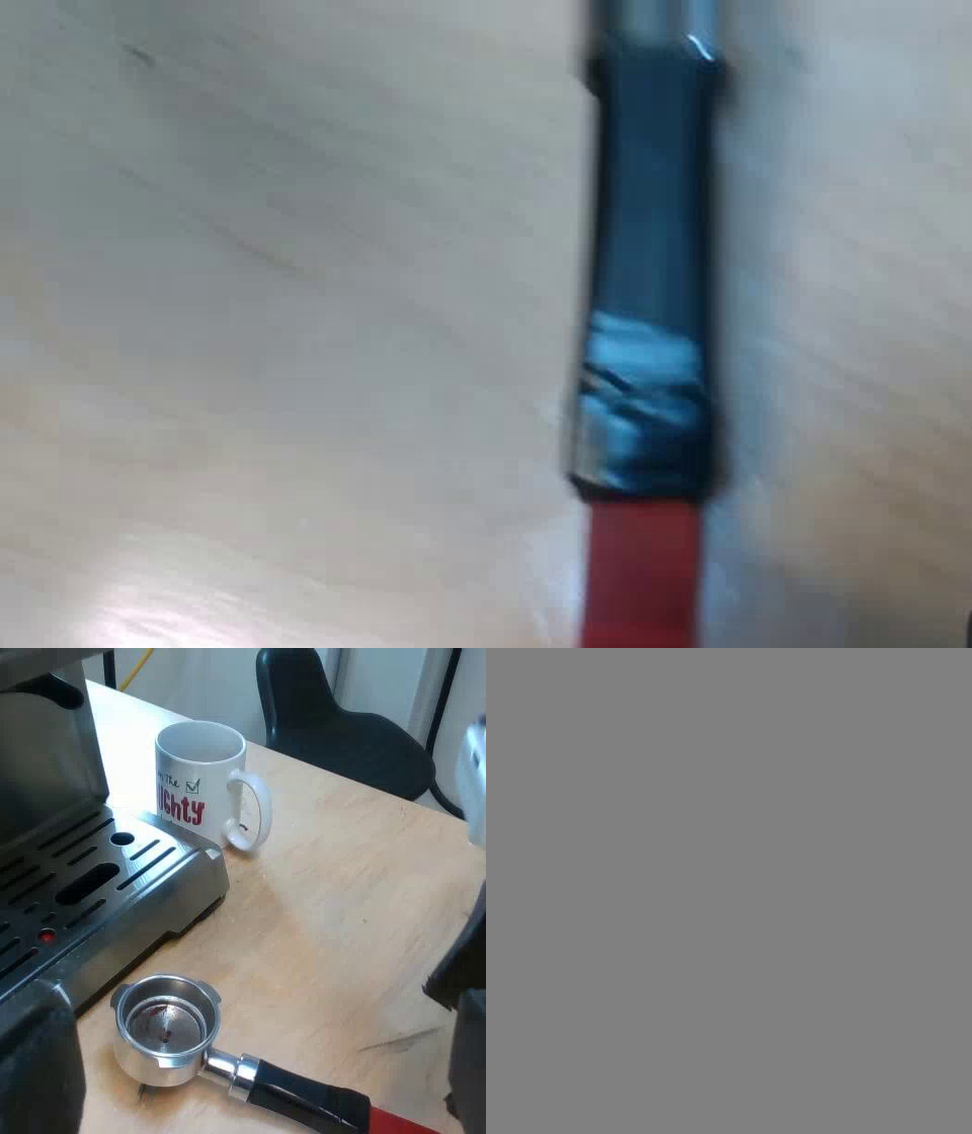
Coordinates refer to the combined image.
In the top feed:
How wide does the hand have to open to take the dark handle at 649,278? ~0.8in
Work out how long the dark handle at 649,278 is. ~2.8in
